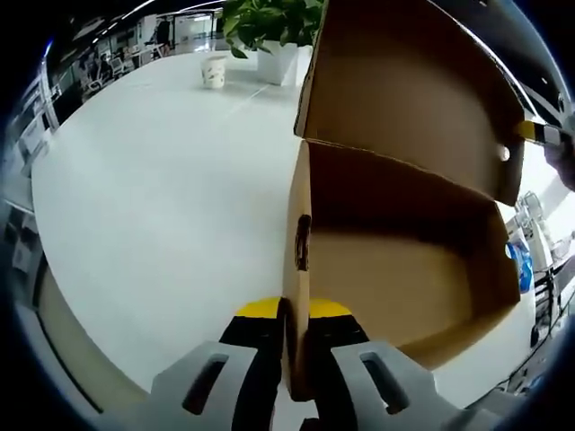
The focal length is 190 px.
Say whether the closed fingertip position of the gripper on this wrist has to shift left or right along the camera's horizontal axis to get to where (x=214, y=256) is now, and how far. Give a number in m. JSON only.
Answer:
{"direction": "left", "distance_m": 0.072}

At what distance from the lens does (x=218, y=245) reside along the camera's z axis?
0.169 m

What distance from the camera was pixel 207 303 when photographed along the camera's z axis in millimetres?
138

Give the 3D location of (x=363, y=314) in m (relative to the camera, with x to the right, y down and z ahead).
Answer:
(0.061, 0.090, 0.143)

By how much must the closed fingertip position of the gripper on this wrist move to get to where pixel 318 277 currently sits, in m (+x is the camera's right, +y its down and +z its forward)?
(0.023, 0.004, 0.031)

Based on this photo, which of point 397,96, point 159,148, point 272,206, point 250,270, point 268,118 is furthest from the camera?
point 268,118

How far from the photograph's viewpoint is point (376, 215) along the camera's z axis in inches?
7.34

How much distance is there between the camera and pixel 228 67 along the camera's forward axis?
0.499 metres

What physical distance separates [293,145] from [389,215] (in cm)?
17.0

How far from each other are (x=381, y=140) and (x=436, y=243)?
157 mm

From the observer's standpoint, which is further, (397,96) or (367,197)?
(367,197)

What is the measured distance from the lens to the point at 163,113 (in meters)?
0.289

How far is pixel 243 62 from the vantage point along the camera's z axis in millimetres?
560

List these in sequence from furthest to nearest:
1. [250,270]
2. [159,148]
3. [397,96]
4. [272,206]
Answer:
[159,148]
[272,206]
[250,270]
[397,96]

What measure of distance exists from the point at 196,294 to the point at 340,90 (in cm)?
20.4

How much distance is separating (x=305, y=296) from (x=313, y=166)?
0.318 feet

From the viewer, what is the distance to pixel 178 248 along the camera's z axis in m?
0.159

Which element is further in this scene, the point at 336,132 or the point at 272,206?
the point at 272,206

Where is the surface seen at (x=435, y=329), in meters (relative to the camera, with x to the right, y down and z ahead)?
(0.155, 0.127, 0.135)

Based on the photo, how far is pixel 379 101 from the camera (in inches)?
4.68

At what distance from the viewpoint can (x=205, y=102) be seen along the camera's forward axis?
1.055ft

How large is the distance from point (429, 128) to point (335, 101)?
93 millimetres

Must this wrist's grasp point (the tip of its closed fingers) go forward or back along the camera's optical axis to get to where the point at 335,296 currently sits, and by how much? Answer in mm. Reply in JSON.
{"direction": "forward", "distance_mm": 27}

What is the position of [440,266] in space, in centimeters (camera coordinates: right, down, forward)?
(17.8, 6.4, 17.4)

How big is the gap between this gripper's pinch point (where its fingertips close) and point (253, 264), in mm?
54

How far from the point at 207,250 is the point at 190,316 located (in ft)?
0.214

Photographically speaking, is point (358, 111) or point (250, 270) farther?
point (250, 270)
